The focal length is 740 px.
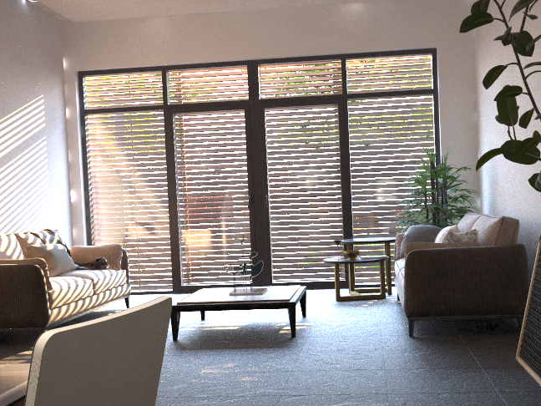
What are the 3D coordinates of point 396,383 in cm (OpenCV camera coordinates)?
(74, 106, 429)

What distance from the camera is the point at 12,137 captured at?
8083 millimetres

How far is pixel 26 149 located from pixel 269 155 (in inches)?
115

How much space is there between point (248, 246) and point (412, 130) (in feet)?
8.28

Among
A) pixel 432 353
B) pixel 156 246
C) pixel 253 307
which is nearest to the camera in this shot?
pixel 432 353

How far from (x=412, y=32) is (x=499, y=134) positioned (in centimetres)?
215

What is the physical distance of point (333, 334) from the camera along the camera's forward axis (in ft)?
19.7

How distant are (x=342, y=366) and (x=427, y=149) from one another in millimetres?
4101

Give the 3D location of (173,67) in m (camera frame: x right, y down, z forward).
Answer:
(-1.23, -1.72, 9.50)

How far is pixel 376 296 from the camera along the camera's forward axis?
8078mm

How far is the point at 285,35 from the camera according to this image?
9.22 metres

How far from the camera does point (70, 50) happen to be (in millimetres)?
9575

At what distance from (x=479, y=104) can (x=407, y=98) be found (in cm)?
92

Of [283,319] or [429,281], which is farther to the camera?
[283,319]

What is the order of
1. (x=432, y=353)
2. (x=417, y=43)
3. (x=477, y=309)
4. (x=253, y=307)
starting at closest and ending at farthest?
(x=432, y=353)
(x=477, y=309)
(x=253, y=307)
(x=417, y=43)

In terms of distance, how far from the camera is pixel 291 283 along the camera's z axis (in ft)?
30.6

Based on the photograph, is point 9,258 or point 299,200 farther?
point 299,200

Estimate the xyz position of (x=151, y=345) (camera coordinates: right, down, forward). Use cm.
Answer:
(-22, 26, 136)

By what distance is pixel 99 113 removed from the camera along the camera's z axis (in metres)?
9.64

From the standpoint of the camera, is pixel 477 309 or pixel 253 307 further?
pixel 253 307

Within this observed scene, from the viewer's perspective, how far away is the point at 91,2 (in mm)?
8367

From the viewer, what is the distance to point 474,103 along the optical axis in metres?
8.92

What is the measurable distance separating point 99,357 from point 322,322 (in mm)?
5582
